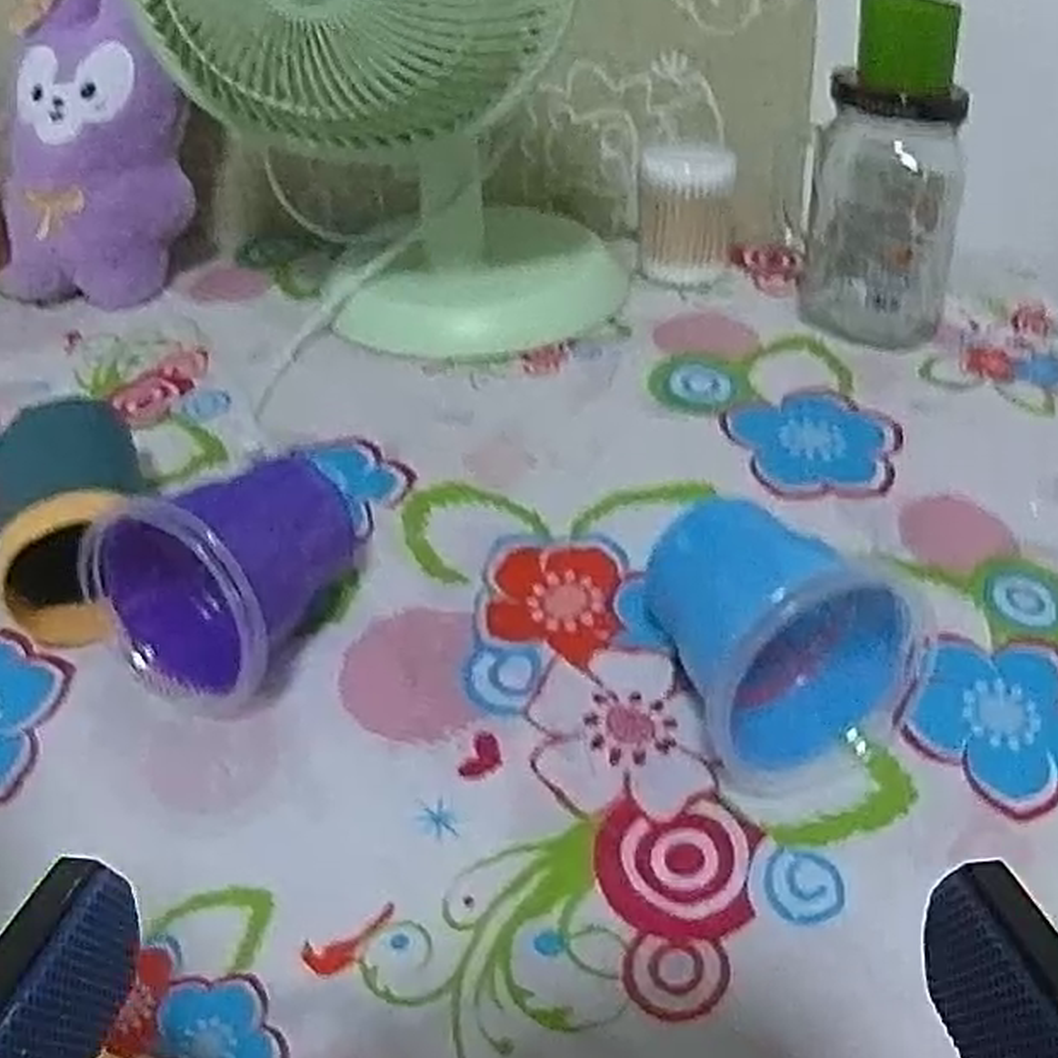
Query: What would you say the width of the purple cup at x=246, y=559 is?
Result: Around 9.3 centimetres.
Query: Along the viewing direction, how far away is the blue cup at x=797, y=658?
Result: Around 34.9 centimetres.
